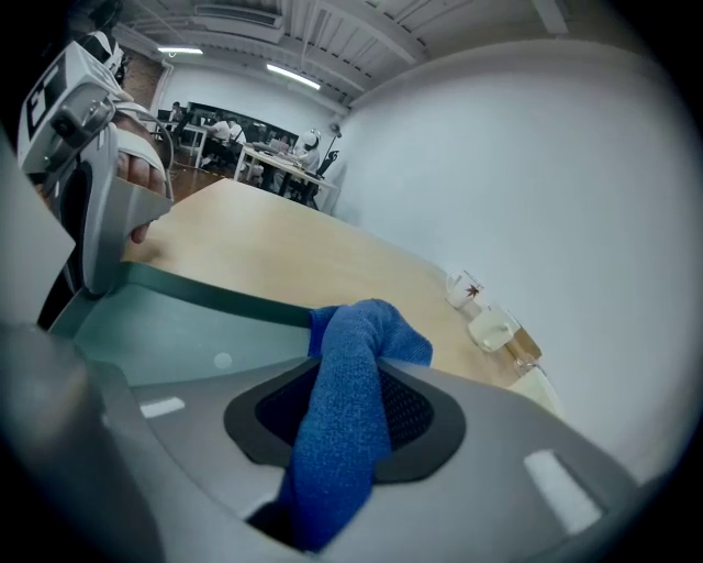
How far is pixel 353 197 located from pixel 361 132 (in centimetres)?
141.0

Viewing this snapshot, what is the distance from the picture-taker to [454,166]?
86.4 cm

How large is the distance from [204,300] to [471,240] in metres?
1.002

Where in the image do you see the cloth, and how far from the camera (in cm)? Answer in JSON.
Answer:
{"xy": [345, 396], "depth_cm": 6.5}

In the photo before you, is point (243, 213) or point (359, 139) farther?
point (359, 139)

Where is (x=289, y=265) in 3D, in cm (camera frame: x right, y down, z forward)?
(-7.8, -1.4, 20.8)

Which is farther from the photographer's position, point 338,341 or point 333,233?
point 333,233

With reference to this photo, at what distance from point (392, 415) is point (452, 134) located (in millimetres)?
1557

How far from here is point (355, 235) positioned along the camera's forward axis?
17.42 inches

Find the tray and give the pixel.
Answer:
[164, 330]

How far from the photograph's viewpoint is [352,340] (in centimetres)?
10.0

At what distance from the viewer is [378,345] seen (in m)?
0.111

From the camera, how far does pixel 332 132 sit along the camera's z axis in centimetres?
112.9

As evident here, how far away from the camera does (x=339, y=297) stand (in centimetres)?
21.1

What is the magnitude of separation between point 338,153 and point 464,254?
131.27 inches

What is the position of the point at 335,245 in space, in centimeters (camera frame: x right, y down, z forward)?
(-2.8, -6.1, 32.8)

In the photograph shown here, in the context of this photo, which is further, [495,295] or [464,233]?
[464,233]

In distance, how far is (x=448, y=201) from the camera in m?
0.886

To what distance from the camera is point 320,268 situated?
23.9 centimetres
